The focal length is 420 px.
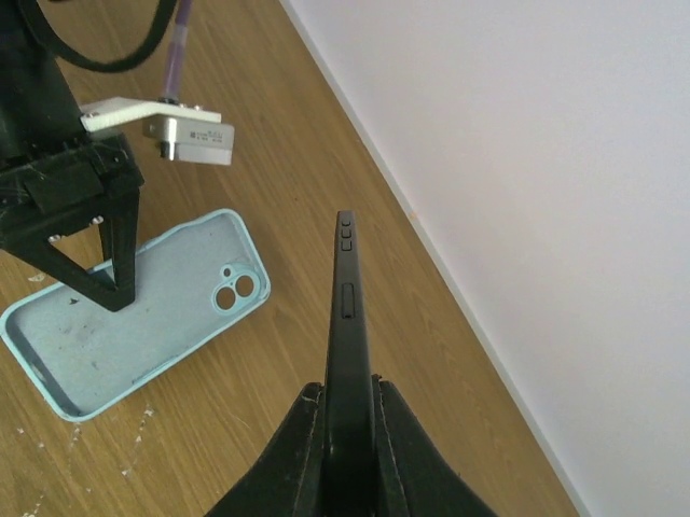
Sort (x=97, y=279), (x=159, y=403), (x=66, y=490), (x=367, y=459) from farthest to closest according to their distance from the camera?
1. (x=159, y=403)
2. (x=66, y=490)
3. (x=97, y=279)
4. (x=367, y=459)

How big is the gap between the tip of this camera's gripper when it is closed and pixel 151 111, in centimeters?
18.9

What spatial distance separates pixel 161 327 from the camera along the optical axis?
0.908 feet

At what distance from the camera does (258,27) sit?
515 millimetres

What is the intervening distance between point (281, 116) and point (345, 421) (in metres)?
0.457

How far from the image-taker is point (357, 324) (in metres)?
0.101

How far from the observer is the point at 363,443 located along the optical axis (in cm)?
7.2

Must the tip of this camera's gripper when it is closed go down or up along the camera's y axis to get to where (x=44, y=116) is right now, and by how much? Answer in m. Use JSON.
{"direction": "up", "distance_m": 0.097}

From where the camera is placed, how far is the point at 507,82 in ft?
1.376

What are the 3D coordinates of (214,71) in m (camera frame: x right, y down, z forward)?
(-0.143, -0.204, 0.453)

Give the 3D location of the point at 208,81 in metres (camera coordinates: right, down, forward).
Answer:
(-0.146, -0.190, 0.444)

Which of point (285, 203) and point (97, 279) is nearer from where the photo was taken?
point (97, 279)

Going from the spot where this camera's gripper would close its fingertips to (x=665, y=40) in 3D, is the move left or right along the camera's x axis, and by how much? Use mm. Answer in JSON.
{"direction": "right", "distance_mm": 249}

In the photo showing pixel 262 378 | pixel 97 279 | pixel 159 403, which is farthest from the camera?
pixel 262 378

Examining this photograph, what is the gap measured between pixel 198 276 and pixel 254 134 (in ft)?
0.696

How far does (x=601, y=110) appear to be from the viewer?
0.373 m

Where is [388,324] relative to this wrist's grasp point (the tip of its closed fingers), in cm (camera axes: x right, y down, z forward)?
(4.5, 3.7, 36.0)

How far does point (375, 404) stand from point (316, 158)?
1.423 feet

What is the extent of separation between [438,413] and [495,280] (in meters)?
0.175

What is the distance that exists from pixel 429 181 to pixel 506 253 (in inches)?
5.04

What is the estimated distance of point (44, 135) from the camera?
18.6 centimetres

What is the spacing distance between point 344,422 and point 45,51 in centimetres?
21.2

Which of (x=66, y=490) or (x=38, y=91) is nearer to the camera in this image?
(x=38, y=91)

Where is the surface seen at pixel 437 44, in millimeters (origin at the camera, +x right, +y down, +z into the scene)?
(99, -235, 456)

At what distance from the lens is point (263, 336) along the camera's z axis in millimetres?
373

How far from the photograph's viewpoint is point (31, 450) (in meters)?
0.262
